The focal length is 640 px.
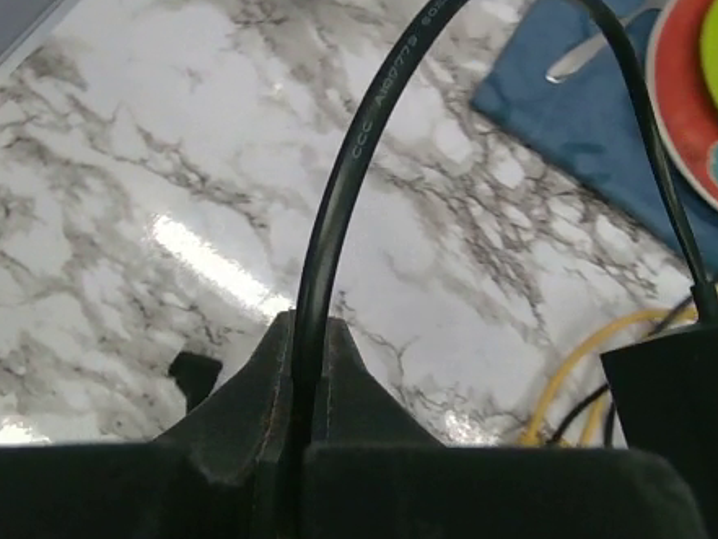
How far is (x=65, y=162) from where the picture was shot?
15.03 inches

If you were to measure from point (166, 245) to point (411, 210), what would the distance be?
0.158 meters

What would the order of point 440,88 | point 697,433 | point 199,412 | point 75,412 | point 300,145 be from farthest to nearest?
point 440,88, point 300,145, point 75,412, point 697,433, point 199,412

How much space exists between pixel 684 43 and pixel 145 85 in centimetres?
38.1

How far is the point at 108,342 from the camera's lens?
0.372 m

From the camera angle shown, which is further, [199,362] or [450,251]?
[450,251]

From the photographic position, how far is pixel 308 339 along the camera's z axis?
0.385 ft

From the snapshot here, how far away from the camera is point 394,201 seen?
0.421m

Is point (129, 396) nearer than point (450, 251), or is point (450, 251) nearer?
point (129, 396)

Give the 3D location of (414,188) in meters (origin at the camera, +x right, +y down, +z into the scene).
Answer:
(0.037, -0.054, 0.425)

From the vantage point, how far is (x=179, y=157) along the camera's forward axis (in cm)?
39.6

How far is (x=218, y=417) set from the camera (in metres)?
0.087

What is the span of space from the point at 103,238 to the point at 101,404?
0.098 meters

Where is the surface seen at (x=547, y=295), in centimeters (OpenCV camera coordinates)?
(12.8, 1.7, 43.4)

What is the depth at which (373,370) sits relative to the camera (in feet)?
1.319

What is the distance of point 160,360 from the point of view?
0.376 m

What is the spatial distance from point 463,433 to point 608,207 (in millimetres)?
191
